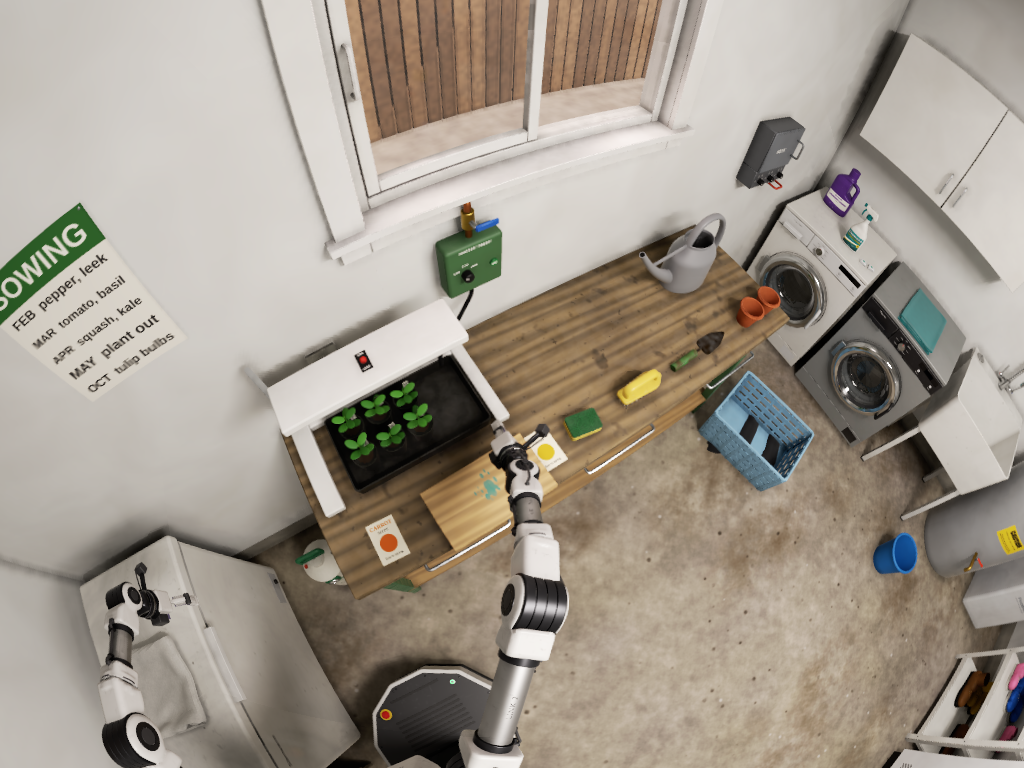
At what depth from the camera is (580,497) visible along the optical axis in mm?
2069

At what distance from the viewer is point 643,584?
6.152ft

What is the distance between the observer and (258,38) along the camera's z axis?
44.3cm

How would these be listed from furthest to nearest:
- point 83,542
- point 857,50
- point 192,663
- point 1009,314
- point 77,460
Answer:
point 1009,314 > point 857,50 > point 83,542 > point 192,663 > point 77,460

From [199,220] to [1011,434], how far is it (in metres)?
3.505

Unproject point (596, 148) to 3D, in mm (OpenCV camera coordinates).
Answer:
(214, -596, 1021)

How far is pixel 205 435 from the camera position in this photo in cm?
104.2

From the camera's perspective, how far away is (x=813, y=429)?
226.3 cm

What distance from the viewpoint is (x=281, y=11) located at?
41.8cm

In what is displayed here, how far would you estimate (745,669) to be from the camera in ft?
5.437

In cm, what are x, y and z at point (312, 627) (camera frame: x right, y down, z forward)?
(-91.5, 111.7, 171.8)

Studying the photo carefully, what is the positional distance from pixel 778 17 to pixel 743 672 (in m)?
2.638

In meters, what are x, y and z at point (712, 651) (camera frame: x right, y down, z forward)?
(0.942, 1.256, 1.712)

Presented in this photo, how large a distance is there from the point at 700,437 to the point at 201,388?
2.205 meters

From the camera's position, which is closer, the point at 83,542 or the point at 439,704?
the point at 83,542

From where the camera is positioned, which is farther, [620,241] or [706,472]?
[706,472]

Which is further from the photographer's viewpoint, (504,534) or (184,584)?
(504,534)

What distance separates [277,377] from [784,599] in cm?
240.1

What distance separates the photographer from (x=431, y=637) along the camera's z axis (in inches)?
68.53

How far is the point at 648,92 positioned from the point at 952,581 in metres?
3.401

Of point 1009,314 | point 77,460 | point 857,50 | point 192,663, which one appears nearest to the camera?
point 77,460

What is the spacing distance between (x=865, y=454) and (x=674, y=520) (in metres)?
1.401

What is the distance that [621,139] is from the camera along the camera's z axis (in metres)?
1.052
